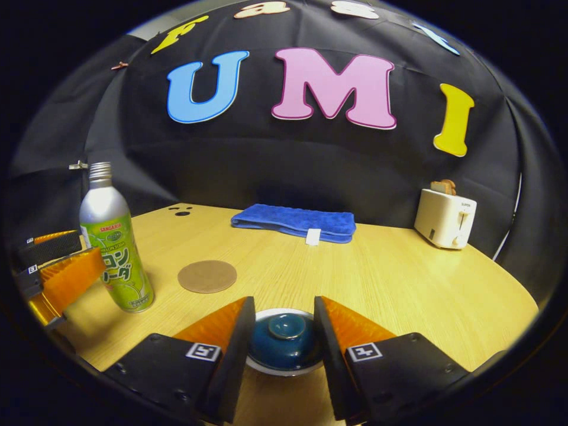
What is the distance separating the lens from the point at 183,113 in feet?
1.72

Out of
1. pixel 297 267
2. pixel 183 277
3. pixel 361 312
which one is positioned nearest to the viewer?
pixel 361 312

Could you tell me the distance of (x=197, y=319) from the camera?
0.18 meters

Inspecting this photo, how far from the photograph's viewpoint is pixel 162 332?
0.458ft

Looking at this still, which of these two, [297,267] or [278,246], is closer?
[297,267]

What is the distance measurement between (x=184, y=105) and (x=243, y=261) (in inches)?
24.72

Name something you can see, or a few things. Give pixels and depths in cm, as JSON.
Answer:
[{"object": "teacup lid", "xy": [284, 338], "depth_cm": 9.5}]

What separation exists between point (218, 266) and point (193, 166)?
0.51 metres

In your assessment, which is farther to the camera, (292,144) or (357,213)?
(357,213)

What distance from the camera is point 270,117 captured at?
0.52 metres

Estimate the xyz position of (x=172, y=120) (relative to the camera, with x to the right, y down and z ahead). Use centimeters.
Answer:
(-42.0, -39.7, 55.0)

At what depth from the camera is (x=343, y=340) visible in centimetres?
7.6

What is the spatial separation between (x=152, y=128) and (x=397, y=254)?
978mm

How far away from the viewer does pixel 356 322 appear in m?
0.09

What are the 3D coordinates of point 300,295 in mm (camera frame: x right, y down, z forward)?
(24, 136, 253)

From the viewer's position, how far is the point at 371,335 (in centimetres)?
7.7

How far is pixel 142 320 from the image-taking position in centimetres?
14.6

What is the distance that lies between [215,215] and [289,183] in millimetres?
291
